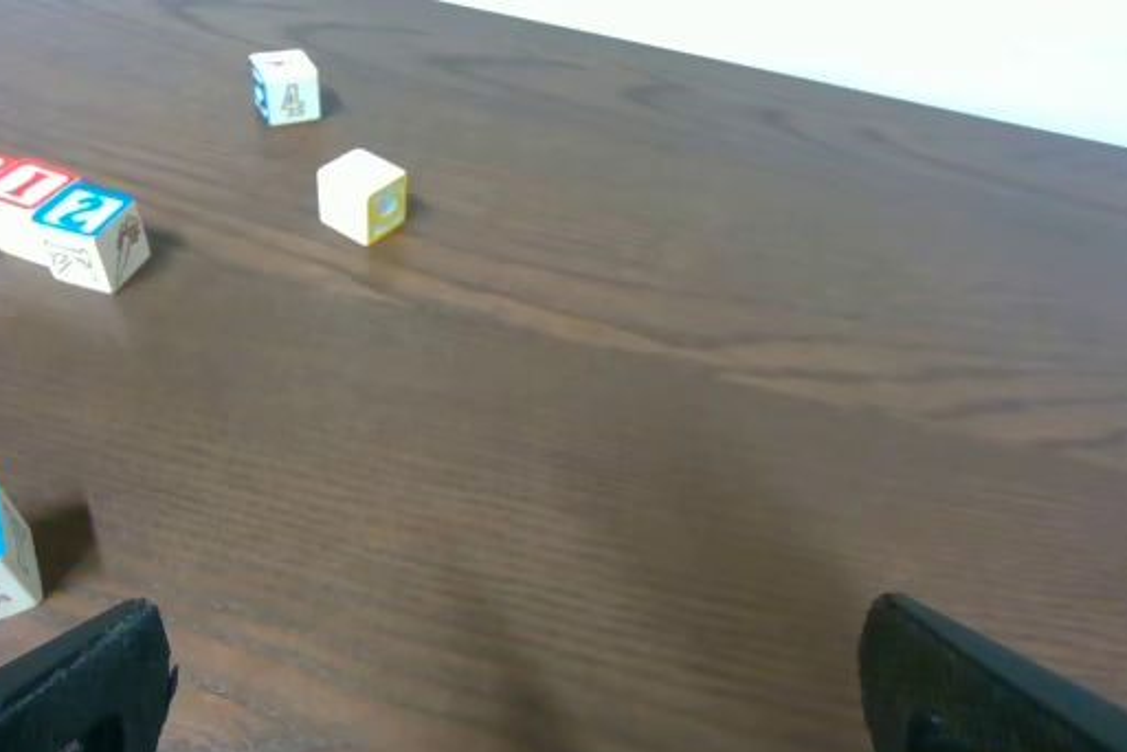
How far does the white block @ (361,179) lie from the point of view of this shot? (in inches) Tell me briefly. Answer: Approximately 12.9 inches.
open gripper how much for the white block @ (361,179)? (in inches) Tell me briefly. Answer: 1.8 inches wide.
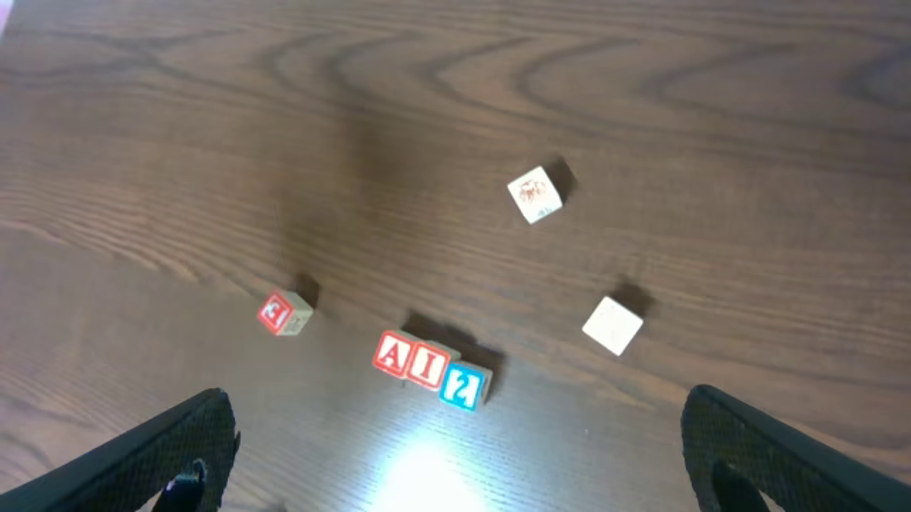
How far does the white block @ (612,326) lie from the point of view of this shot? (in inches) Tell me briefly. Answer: Approximately 12.6 inches.
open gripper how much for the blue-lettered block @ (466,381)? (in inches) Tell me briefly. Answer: 1.3 inches wide.
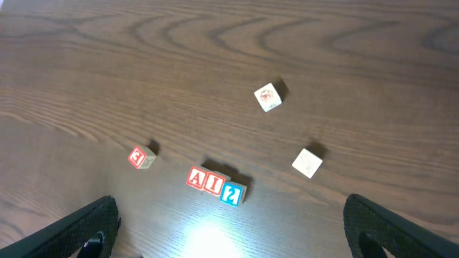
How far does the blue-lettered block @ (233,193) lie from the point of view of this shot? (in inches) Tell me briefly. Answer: Approximately 13.6 inches.
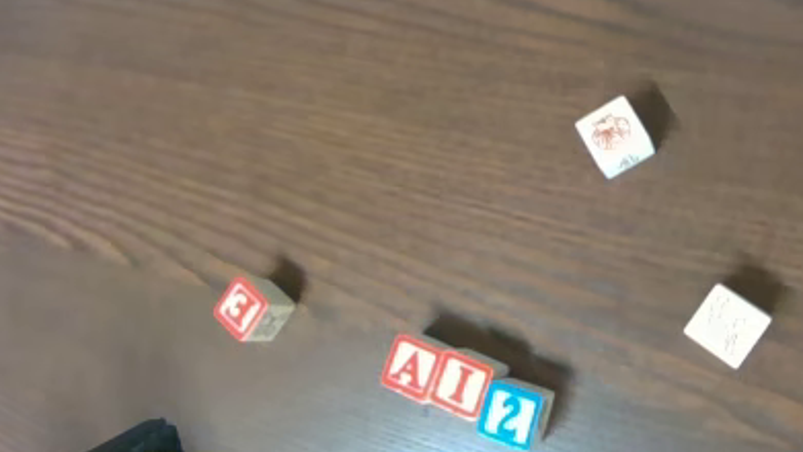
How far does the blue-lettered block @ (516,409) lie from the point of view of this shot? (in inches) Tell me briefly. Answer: Approximately 13.6 inches.
